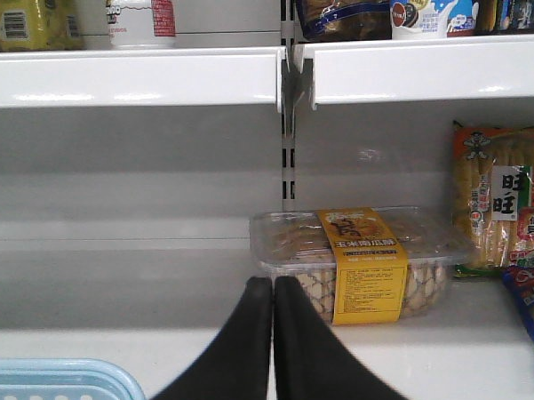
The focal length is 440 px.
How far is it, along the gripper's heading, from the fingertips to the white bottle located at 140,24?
~10 in
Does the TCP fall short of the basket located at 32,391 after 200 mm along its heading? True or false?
false
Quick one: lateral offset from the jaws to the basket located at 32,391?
6 in to the left
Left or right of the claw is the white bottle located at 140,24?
left
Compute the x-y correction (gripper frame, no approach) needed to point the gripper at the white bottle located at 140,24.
4 in to the left; 3 in up
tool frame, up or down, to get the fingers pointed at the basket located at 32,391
down
